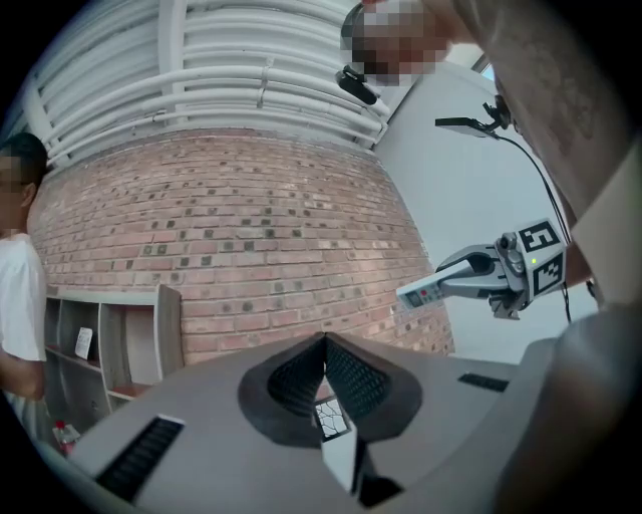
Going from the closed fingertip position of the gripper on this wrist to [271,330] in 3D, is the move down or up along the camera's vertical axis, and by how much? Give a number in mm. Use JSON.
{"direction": "down", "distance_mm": 203}

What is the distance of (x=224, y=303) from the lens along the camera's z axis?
1.534 ft

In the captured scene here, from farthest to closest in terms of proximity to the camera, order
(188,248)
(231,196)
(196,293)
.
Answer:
1. (231,196)
2. (188,248)
3. (196,293)

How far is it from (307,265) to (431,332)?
32.60 inches

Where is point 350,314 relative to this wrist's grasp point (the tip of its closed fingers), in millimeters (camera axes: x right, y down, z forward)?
(113, 187, 502)

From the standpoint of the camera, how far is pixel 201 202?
57.1 cm

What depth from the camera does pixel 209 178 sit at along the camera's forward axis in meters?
0.632

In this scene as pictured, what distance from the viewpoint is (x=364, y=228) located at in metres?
0.846

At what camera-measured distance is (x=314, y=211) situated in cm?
76.5

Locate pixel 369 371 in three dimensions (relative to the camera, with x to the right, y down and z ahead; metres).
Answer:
(0.023, 0.056, 0.062)

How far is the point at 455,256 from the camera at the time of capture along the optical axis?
0.709 feet

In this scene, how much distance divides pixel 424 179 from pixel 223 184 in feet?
4.518

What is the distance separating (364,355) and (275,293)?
1.692 ft

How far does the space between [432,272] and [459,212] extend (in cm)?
45.4

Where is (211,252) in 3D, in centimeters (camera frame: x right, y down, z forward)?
(-43.3, -2.2, 51.4)

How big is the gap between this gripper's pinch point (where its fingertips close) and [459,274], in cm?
22.6

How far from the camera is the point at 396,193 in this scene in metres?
1.181

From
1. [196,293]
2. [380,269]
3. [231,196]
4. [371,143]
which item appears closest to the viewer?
[196,293]

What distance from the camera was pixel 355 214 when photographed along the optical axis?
86.7cm

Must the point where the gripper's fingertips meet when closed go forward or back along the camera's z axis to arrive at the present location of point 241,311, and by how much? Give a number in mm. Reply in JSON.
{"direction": "forward", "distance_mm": 368}

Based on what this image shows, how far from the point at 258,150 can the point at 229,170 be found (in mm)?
282

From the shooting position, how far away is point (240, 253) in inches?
21.84

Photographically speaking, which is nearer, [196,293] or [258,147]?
[196,293]

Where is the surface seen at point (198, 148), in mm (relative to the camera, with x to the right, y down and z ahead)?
(-803, -714, 686)

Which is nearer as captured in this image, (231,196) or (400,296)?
(400,296)

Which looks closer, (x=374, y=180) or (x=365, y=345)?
(x=365, y=345)

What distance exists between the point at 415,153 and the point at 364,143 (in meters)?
0.585
